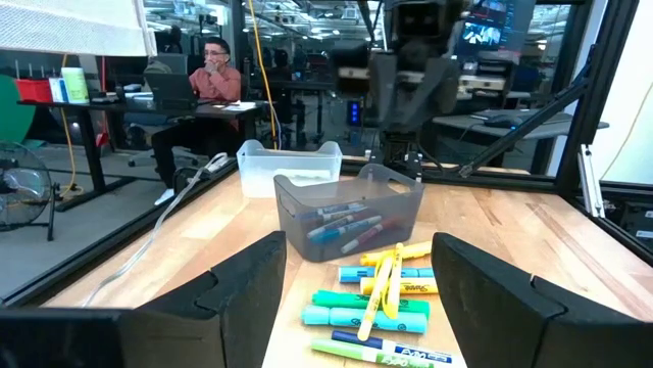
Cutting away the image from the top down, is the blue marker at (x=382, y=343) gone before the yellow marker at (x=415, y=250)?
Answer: no
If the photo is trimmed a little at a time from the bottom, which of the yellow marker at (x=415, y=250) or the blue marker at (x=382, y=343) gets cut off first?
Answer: the blue marker
